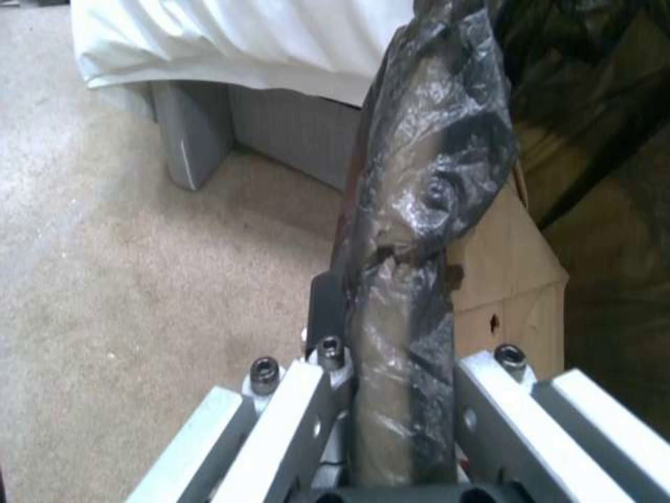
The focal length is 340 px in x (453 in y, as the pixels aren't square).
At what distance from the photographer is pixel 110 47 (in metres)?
0.431

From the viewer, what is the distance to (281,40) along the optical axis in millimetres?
389

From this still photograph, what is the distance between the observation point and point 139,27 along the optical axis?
0.417 m

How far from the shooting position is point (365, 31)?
0.355m

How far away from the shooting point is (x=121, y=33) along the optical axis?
420mm

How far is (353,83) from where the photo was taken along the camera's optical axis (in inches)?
16.07

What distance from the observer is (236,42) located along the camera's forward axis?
0.403 m

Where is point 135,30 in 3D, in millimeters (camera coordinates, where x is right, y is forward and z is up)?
(-248, 418, 209)

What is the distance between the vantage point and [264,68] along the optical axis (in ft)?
1.434

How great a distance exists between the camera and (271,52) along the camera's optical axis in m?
0.402

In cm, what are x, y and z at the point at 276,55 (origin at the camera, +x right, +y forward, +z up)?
(-7.0, 40.3, 17.7)

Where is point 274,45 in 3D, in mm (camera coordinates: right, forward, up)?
(-71, 396, 182)
